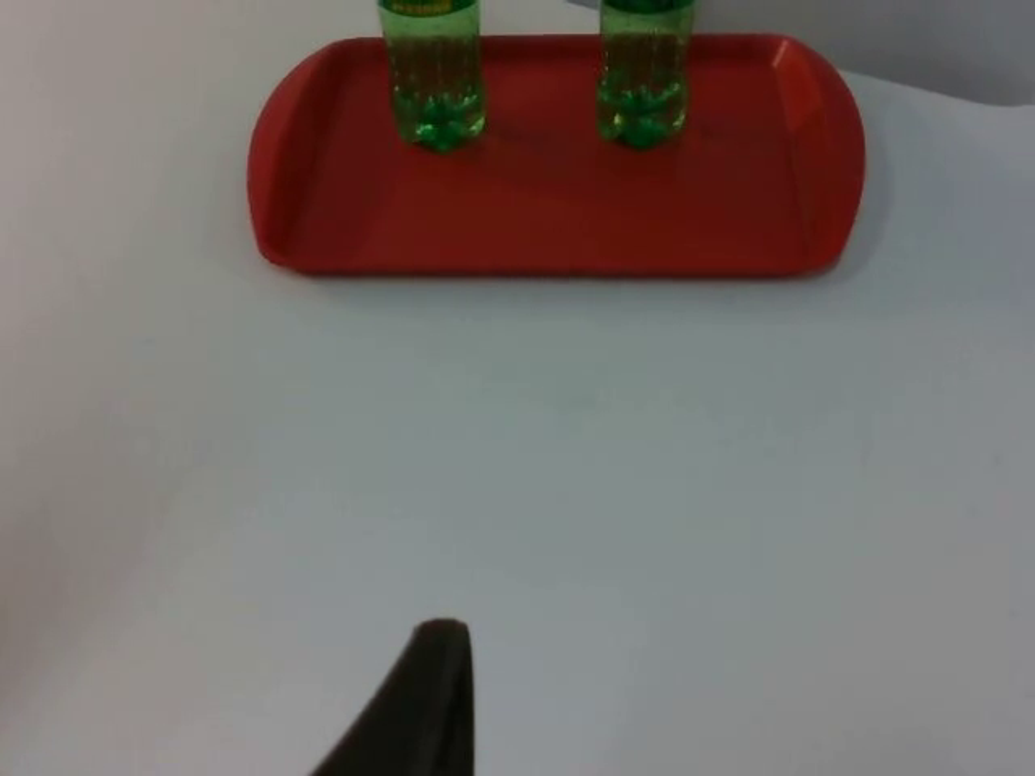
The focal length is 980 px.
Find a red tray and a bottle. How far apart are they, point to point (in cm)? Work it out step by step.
Red tray: pixel (752, 194), depth ≈ 62.1 cm
Bottle: pixel (432, 39), depth ≈ 61.1 cm
Gap in the image plane ≈ 22.0 cm
Depth gap = 62.1 - 61.1 = 1.0 cm
Distance = sqrt(gap in the image plane^2 + depth gap^2) = sqrt(22.0^2 + 1.0^2) = 22.0 cm
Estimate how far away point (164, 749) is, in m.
0.410
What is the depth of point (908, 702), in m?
0.408
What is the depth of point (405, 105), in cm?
65.6
